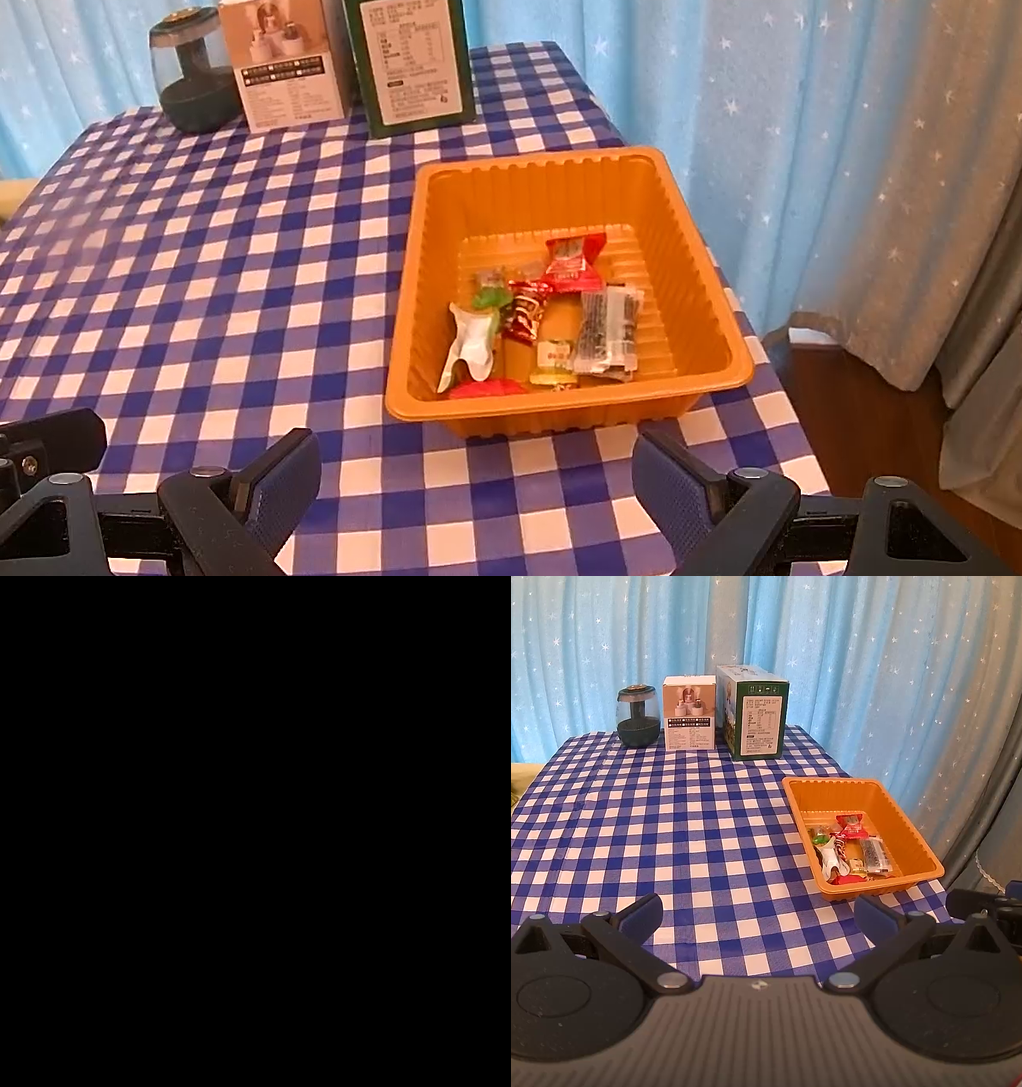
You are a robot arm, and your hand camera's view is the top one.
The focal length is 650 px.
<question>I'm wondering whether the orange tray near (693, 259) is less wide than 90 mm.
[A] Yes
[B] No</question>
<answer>B</answer>
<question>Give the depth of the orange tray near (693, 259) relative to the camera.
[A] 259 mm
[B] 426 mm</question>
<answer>B</answer>
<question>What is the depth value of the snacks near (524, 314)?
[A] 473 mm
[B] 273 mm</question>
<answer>A</answer>
